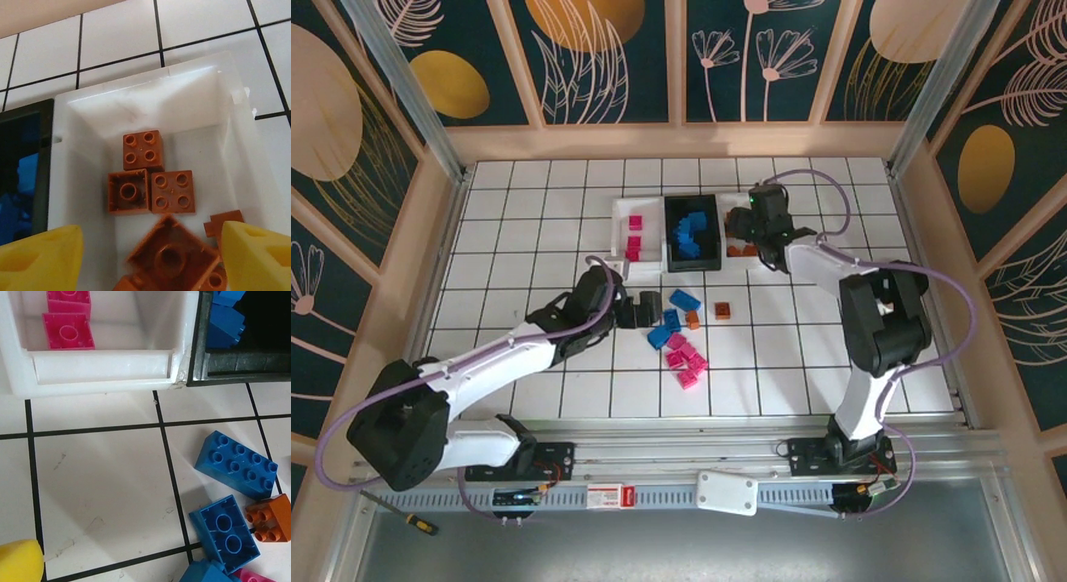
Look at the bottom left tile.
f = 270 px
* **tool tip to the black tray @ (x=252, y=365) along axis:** 0.169m
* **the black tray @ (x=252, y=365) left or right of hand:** Right
